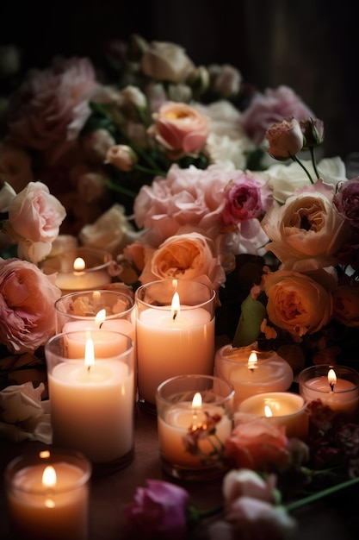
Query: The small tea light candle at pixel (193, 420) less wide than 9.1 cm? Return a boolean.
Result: True
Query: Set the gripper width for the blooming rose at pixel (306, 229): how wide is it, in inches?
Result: 3 in.
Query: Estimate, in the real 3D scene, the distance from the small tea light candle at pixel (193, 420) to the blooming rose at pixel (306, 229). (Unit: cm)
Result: 20 cm.
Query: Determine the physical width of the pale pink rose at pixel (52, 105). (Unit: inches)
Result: 3 in.
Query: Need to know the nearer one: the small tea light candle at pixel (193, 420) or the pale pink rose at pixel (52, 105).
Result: The small tea light candle.
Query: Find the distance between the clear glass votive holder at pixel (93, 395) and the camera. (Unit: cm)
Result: 89 cm.
